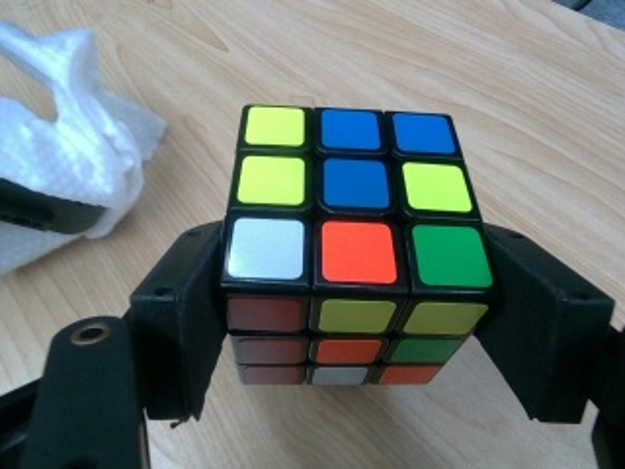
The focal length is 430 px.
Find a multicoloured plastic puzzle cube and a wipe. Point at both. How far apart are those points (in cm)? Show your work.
Multicoloured plastic puzzle cube: at (356, 278), depth: about 7.5 cm
Wipe: at (75, 157), depth: about 15.7 cm
Offset in the image plane: about 10.1 cm
Depth offset = 15.7 - 7.5 = 8.2 cm
Distance = sqrt(offset in the image plane^2 + depth offset^2) = sqrt(10.1^2 + 8.2^2) = 13.0 cm
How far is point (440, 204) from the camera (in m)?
0.09
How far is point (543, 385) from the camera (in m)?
0.07
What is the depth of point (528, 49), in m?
0.26
